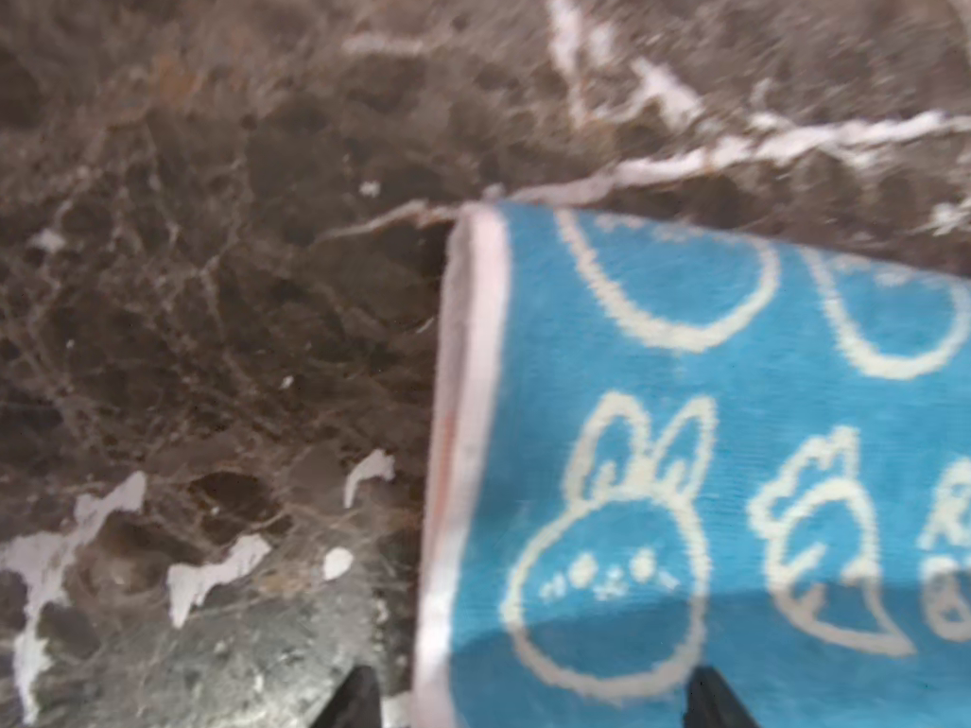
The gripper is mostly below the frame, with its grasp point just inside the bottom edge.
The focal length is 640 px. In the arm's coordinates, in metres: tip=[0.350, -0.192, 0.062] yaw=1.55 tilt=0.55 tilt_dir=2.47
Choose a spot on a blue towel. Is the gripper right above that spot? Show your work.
Blue towel: at (858, 480)
Where the gripper would land: (462, 610)
Offset right in the image ≈ 0.100 m
Offset up in the image ≈ 0.016 m
Image right, in the arm's axes = (cos(yaw), sin(yaw)) = (cos(1.55), sin(1.55)) = (0.021, 1.000)
Image up, in the arm's axes = (-sin(yaw), cos(yaw)) = (-1.000, 0.021)
Move = offset right · image right + offset up · image up = 0.100 · (0.021, 1.000) + 0.016 · (-1.000, 0.021) = (-0.014, 0.100) m
Target = tip + move = (0.350, -0.192) + (-0.014, 0.100) = (0.336, -0.092) m
Distance to move = √((-0.014)² + 0.100²) = 0.101 m
Lined up (within 0.02 m)? 0.101 ≥ 0.02, so no
